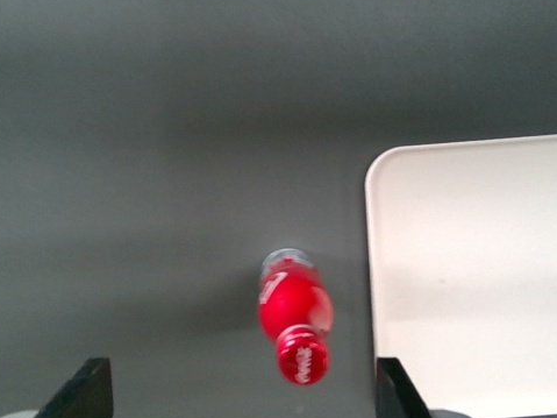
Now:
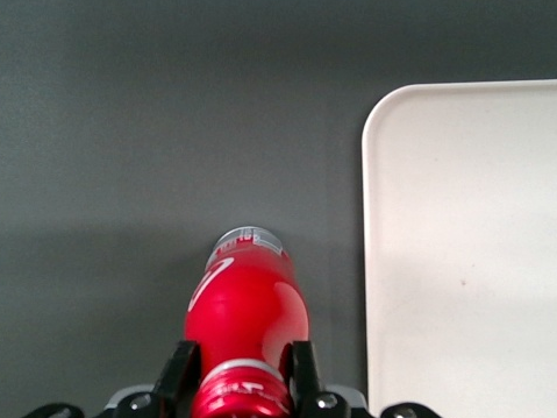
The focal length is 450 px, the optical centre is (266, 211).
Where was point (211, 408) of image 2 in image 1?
[285, 346]
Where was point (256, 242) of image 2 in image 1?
[296, 261]
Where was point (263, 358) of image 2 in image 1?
[309, 323]
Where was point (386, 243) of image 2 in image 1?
[385, 255]
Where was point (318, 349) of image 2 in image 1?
[339, 330]
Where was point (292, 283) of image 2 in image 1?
[321, 286]
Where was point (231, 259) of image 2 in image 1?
[284, 273]
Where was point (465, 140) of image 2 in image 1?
[439, 182]
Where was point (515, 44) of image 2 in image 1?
[472, 114]
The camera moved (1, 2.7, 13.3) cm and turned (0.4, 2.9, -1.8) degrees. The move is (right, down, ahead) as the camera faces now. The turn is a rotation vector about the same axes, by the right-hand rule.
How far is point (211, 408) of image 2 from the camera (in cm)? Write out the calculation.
In image 1: (285, 346)
Lens distortion: small
Corrected for the turn = (285, 346) rotated by (-0.4, -2.9, 1.8) degrees = (258, 350)
Disparity in y = 350 - 408 = -58 px
Pixels from centre = 350 - 211 = 139 px
Depth = (focal length * move down - pixels from centre * move ahead) / disparity = (450 * 2.7 - 139 * 13.3) / (-58) = (1215 - 1848.7) / (-58) = -633.7 / (-58) = 10.9 cm
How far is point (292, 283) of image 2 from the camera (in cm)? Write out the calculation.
In image 1: (321, 286)
Lens distortion: small
Corrected for the turn = (321, 286) rotated by (-0.4, -2.9, 1.8) degrees = (296, 290)
Disparity in y = 290 - 283 = 7 px, too small to triangulate
Depth by eye: about 19.1 cm
